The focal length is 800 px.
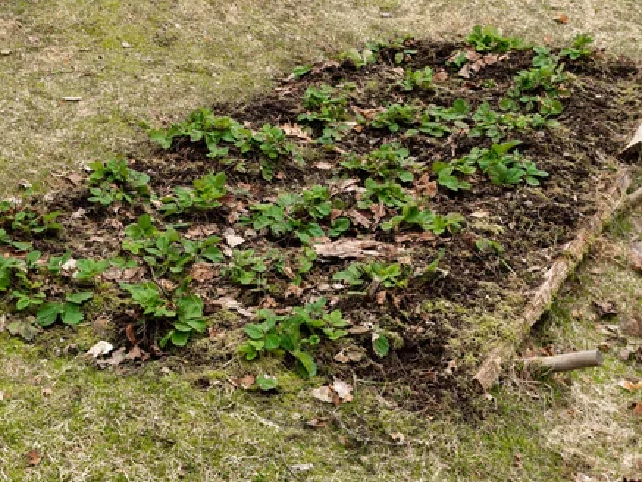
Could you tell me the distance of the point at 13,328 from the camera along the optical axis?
13.0 feet

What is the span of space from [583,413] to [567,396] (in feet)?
0.40

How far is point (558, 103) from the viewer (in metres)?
6.49

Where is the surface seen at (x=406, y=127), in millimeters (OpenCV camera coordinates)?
(672, -899, 6334)

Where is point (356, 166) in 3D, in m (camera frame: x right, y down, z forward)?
(0.25, -0.52, 5.59)

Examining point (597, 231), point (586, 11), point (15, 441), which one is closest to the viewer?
point (15, 441)

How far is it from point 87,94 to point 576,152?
12.5 ft

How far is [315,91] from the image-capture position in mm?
6453

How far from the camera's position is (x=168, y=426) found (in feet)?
11.5

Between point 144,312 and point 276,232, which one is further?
point 276,232

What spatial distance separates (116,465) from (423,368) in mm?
1515

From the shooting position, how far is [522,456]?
11.9 feet

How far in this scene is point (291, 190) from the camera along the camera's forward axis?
18.0ft

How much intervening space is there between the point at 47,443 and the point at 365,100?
422 centimetres

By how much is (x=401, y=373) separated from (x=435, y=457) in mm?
509

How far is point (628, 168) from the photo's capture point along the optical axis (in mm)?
5814

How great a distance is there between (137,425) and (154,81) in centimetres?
388

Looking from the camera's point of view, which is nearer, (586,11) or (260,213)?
(260,213)

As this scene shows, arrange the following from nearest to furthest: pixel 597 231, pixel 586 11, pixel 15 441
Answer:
1. pixel 15 441
2. pixel 597 231
3. pixel 586 11

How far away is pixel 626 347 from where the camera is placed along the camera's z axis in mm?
4489

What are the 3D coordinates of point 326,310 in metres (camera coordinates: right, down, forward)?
(0.03, 0.37, 4.20)

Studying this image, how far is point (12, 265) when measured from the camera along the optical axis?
4122mm

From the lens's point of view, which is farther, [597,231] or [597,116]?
[597,116]
